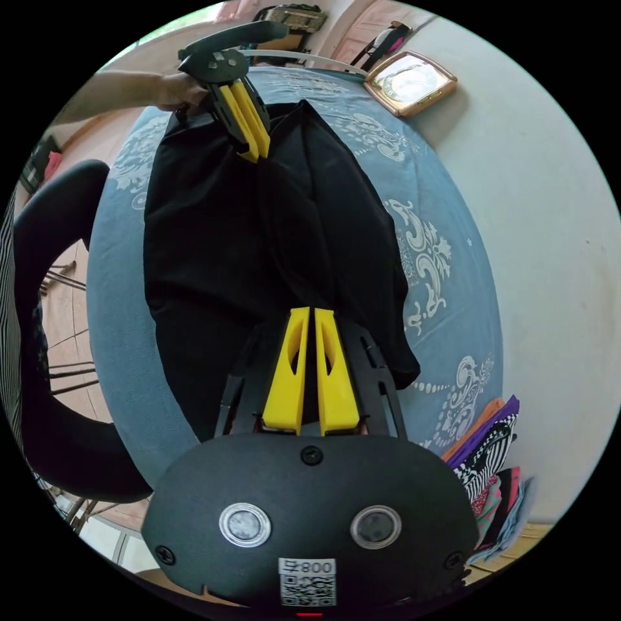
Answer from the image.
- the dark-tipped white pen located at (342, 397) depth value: No dark-tipped white pen in this image.
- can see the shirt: Y.
